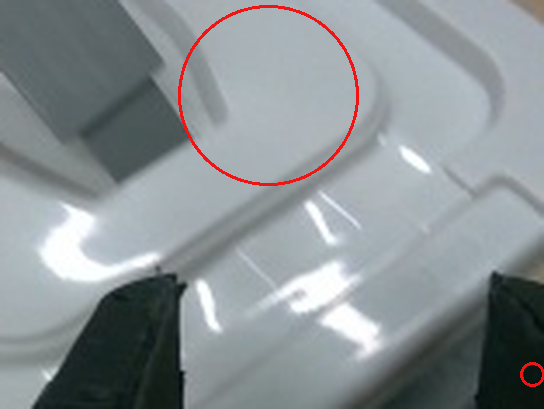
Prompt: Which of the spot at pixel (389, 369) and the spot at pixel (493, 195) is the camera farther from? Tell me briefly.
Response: The spot at pixel (493, 195), I'd say.

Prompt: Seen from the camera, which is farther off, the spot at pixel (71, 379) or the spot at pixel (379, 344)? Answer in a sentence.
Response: The spot at pixel (379, 344) is deeper.

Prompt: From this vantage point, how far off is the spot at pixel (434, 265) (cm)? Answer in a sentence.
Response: The camera is 14.2 centimeters from the spot at pixel (434, 265).

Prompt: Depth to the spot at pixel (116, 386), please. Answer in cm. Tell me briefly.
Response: Depth: 7.0 centimeters.

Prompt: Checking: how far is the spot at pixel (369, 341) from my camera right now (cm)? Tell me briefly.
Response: Somewhere near 12.9 centimeters.

